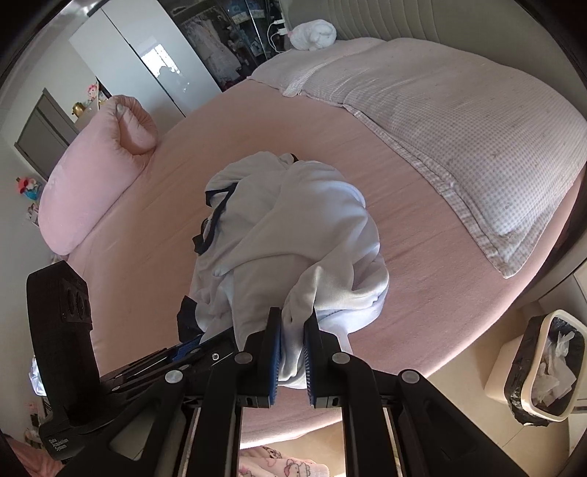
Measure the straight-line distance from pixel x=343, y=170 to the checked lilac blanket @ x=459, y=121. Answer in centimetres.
18.1cm.
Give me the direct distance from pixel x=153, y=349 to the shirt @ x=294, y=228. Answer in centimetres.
28.5cm.
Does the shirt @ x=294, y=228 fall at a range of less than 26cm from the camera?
Yep.
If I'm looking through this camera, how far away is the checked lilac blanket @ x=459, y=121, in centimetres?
19.0cm.
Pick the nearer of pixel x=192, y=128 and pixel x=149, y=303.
Pixel x=149, y=303.
